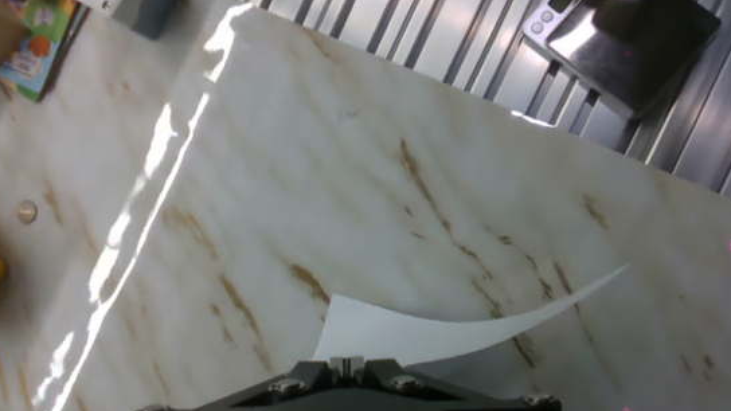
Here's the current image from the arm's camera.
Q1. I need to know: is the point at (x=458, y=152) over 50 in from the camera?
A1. No

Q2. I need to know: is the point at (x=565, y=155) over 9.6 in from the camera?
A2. Yes

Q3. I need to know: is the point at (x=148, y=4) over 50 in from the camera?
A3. No

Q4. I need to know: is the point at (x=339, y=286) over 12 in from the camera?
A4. Yes

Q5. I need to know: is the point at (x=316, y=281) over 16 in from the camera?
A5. Yes

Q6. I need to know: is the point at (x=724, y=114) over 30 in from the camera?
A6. No

